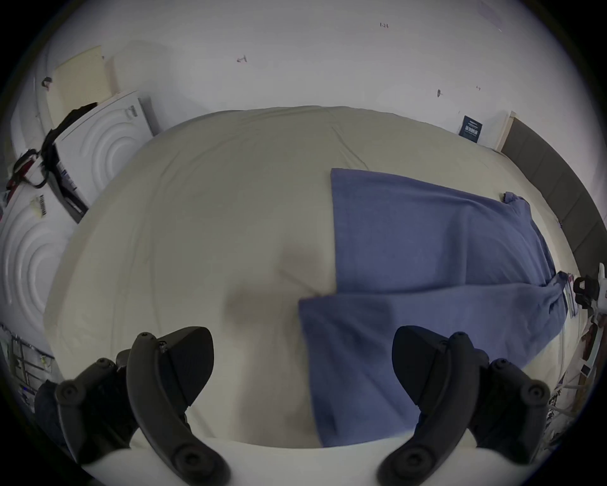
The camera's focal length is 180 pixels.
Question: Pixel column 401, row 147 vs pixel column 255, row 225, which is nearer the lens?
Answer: pixel column 255, row 225

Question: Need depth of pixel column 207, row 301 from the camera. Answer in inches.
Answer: 8.9 inches

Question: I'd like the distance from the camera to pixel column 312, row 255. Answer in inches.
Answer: 10.6 inches

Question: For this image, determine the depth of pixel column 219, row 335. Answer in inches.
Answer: 7.9 inches

